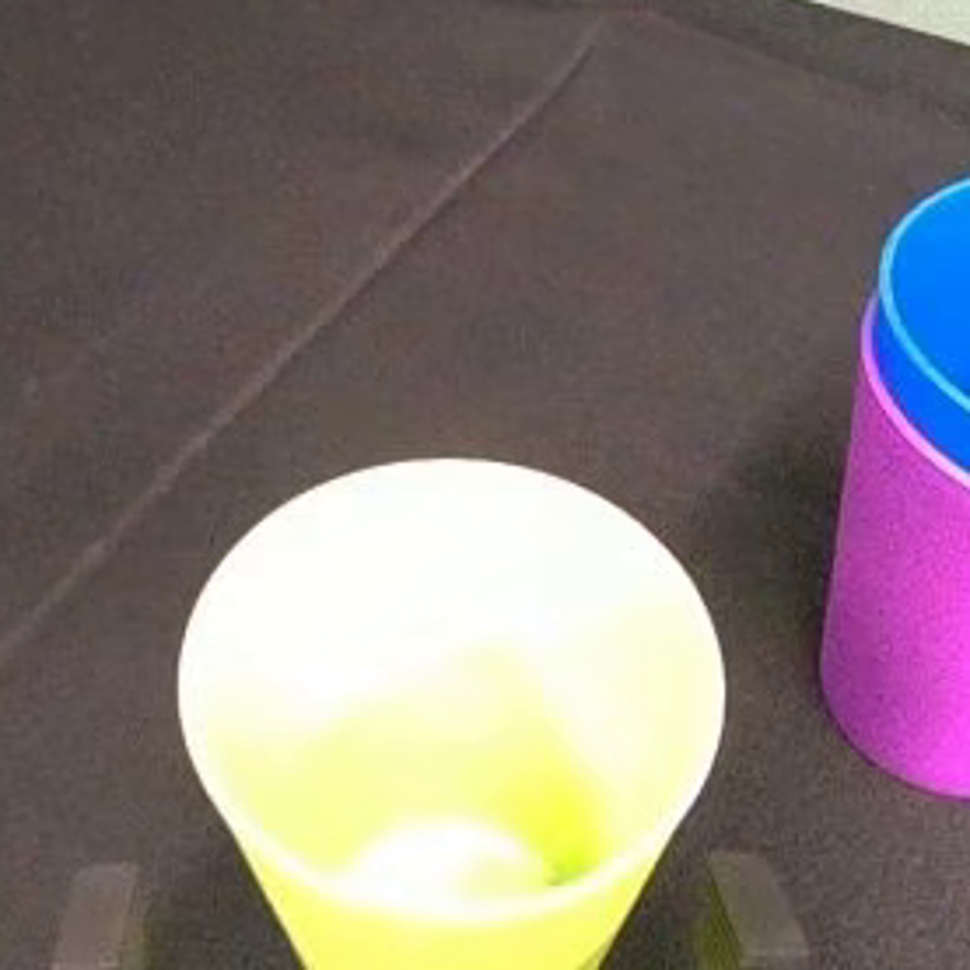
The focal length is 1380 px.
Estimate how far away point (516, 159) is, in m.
0.366
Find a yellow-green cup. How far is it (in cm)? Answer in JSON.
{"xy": [453, 667], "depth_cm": 20.3}
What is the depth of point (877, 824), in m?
0.234
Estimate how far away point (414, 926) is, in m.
0.144
